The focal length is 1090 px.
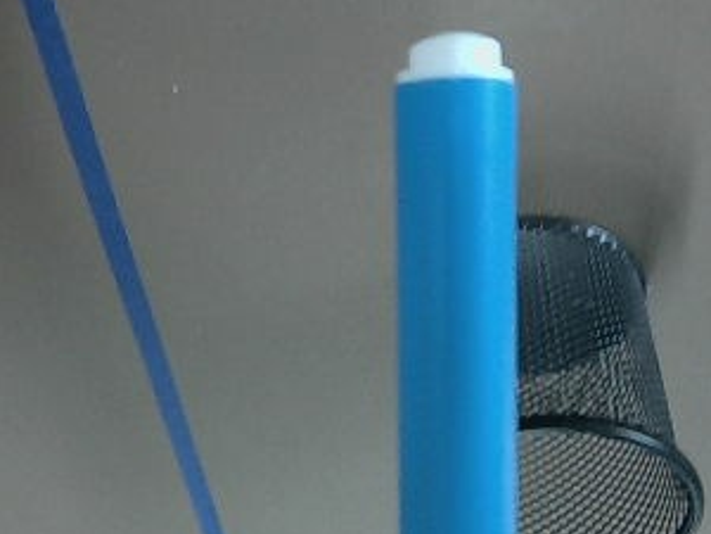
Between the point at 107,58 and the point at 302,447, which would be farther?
the point at 302,447

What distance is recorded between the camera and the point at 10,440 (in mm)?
485

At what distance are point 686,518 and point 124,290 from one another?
217 millimetres

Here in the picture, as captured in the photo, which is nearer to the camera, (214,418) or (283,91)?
(283,91)

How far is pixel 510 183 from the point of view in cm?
12.6

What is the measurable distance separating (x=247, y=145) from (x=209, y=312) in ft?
0.274

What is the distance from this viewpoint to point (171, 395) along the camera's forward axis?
45.9 centimetres

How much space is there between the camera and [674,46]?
1.096 ft

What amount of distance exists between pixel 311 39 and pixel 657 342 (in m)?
0.186

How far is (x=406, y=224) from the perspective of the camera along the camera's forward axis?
0.418 feet

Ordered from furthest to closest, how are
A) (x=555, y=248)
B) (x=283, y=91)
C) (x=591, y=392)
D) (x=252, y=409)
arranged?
(x=252, y=409) → (x=555, y=248) → (x=283, y=91) → (x=591, y=392)

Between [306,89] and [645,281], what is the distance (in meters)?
0.147

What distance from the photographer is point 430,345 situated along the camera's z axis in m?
0.127

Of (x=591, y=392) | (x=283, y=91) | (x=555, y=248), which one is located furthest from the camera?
(x=555, y=248)

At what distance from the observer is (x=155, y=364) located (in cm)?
44.7

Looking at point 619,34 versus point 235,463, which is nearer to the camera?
point 619,34

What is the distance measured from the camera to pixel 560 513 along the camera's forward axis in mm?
387

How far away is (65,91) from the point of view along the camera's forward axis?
1.170 feet

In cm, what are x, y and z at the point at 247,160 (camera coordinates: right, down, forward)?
(-3.7, -3.6, 37.2)

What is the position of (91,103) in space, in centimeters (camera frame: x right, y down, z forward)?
(-8.7, -5.4, 35.9)

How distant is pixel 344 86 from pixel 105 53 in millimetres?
77

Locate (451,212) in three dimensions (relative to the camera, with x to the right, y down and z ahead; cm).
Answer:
(1.1, -0.6, 12.3)

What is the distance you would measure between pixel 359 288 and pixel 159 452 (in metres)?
0.137
